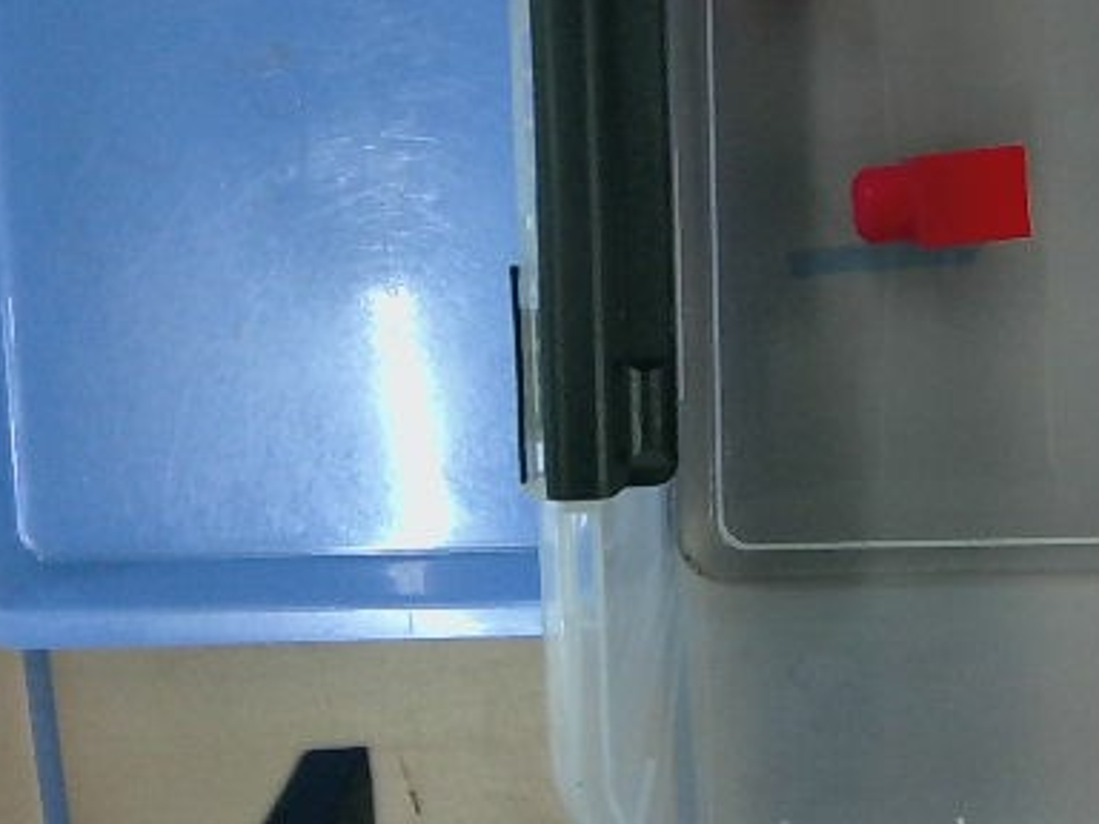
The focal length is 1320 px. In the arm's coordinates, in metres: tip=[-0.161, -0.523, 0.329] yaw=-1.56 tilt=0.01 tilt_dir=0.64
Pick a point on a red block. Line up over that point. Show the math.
Red block: at (943, 201)
Spot straight below the gripper: (727, 352)
Gap right in the image ≈ 0.072 m
Gap up in the image ≈ 0.056 m
Image right, in the arm's axes = (cos(yaw), sin(yaw)) = (cos(-1.56), sin(-1.56)) = (0.011, -1.000)
Image up, in the arm's axes = (-sin(yaw), cos(yaw)) = (1.000, 0.011)
Move = gap right · image right + gap up · image up = 0.072 · (0.011, -1.000) + 0.056 · (1.000, 0.011) = (0.057, -0.071) m
New position = tip + move = (-0.161, -0.523) + (0.057, -0.071) = (-0.104, -0.594) m
Distance to move = √(0.057² + (-0.071)²) = 0.091 m
Lined up before moving (within 0.02 m)? 0.091 ≥ 0.02, so no
